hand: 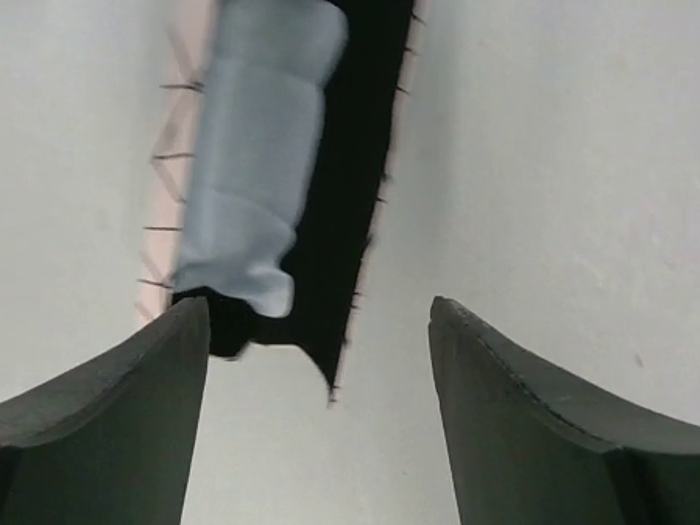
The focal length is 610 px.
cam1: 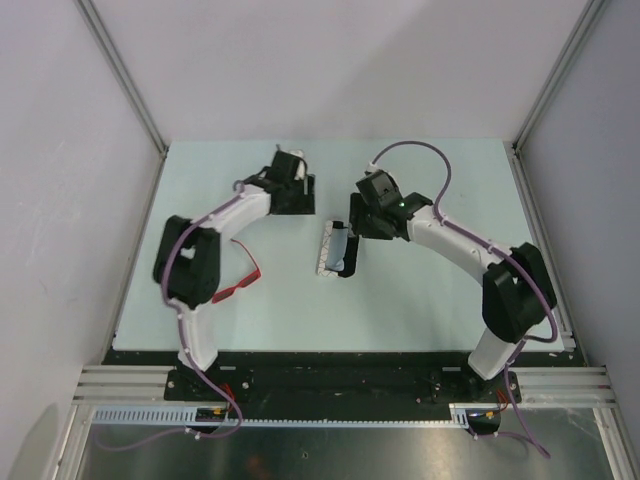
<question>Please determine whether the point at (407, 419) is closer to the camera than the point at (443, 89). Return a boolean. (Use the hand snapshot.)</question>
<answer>false</answer>
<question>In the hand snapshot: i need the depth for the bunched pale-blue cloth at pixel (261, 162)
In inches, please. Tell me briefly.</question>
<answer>Roughly 10.1 inches from the viewpoint.</answer>
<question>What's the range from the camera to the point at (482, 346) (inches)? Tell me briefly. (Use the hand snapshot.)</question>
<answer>4.3 inches.</answer>
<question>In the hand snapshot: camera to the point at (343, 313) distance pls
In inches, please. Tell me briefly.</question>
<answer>It's 10.7 inches away.</answer>
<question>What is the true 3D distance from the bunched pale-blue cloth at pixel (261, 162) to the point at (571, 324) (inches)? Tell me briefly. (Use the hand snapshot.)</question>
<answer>Estimated: 5.7 inches.</answer>
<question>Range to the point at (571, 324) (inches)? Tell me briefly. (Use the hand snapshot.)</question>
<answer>The camera is 10.0 inches from the point at (571, 324).</answer>
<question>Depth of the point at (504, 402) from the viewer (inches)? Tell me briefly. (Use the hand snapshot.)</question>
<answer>It's 3.6 inches away.</answer>
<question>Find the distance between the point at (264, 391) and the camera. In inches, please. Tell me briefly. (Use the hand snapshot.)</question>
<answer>I'd say 11.6 inches.</answer>
